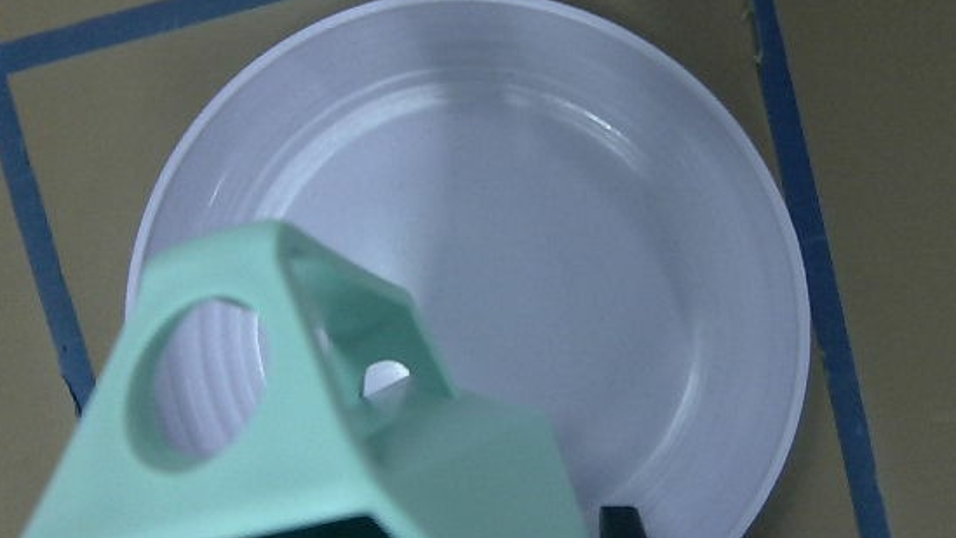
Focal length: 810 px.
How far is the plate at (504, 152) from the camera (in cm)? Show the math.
Actual size ≈ 18.7 cm
Edge pixels: (223, 90), (803, 385)
Size in pixels = √((803 - 223)² + (385 - 90)²) = 651 px
Distance = focal length × actual size / size in pixels = 810 × 18.7 / 651 = 23.3 cm
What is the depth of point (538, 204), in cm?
25.2
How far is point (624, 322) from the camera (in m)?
0.255
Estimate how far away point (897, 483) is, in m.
0.264
